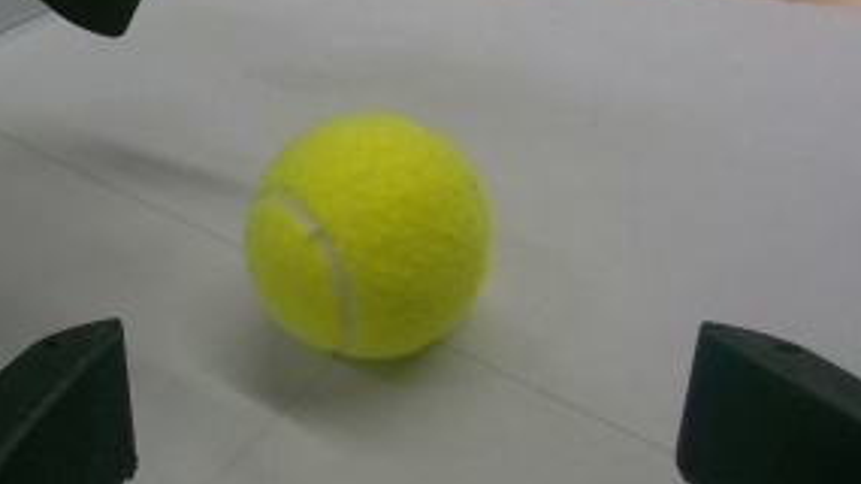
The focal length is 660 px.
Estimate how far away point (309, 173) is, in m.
0.158
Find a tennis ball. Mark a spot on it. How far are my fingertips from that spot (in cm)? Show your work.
Where the fingertips would meet: pixel (395, 358), depth ≈ 11.2 cm
Tennis ball: pixel (370, 234), depth ≈ 15.2 cm
Forward = object depth - fingertip depth = 15.2 - 11.2 = 4.0 cm
Right of the fingertips ≈ -0.3 cm
Down from the fingertips ≈ -2.6 cm
Distance = √(forward² + right² + down²) = √(4.0² + (-0.3)² + (-2.6)²) = 4.8 cm
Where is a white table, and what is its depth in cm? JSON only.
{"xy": [684, 152], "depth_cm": 25.5}
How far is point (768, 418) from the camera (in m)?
0.075
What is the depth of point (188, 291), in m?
0.225
